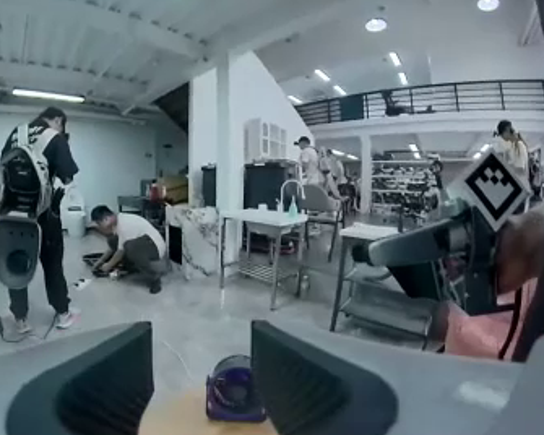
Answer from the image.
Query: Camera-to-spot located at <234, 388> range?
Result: 1.8 feet
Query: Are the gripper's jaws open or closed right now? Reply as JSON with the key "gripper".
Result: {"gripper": "open"}
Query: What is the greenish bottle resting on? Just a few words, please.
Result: On the white-topped table
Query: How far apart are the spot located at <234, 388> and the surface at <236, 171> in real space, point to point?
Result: 7.7 feet
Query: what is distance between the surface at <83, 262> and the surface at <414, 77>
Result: 27.7 feet
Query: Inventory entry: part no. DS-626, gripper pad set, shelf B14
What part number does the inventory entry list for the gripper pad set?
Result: The part number listed is DS-626.
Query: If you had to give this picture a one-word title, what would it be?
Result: Workshop
